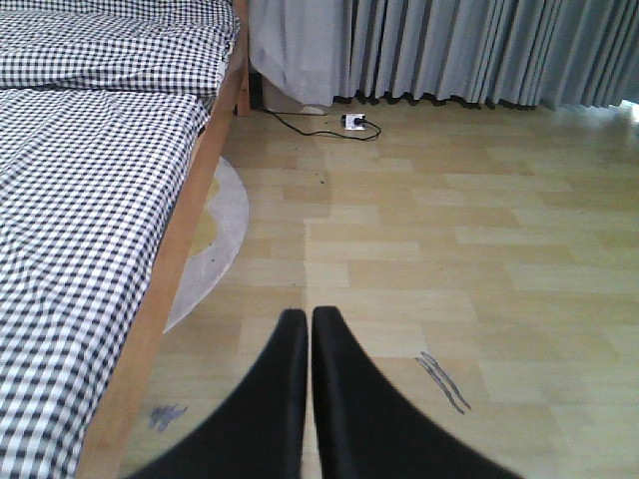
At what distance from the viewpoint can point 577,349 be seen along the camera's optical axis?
4.306ft

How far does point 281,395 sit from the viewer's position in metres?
0.08

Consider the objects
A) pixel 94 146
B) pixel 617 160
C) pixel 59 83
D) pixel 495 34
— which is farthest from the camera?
pixel 495 34

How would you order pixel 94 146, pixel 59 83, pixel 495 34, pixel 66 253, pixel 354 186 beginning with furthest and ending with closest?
pixel 495 34 > pixel 354 186 > pixel 59 83 > pixel 94 146 > pixel 66 253

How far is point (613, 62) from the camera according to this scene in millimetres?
2507

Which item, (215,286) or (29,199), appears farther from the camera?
(215,286)

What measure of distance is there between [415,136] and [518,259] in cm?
93.7

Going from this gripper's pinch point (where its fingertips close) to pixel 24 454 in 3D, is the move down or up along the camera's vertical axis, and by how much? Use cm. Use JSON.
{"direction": "down", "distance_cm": 22.1}

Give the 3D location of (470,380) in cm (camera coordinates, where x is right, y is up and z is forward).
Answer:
(39.8, -39.7, 121.7)

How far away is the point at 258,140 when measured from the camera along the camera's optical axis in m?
2.26

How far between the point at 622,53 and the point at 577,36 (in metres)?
0.26

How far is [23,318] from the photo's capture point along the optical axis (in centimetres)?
66.9

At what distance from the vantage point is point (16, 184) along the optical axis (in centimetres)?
95.1

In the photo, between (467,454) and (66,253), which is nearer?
(467,454)

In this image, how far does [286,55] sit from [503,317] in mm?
1535

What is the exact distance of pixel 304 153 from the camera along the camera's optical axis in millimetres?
2172

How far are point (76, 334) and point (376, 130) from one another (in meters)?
1.95

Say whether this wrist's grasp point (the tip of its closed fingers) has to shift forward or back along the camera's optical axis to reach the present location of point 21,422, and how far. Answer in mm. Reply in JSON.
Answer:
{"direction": "forward", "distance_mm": 430}

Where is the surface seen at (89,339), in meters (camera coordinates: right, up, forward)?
(-0.290, -0.161, 0.661)

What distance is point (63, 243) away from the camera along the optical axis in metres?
0.81

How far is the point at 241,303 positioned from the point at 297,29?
4.685 feet

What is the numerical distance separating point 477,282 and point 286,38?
142.1 centimetres

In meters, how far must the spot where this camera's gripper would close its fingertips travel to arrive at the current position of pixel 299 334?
0.02

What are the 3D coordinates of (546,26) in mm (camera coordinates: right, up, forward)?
(1156, 932, 2416)

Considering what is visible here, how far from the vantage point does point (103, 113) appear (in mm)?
1231

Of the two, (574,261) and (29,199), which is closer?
(29,199)

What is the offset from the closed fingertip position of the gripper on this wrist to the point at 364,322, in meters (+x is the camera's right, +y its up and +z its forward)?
(0.156, -0.257, 1.240)
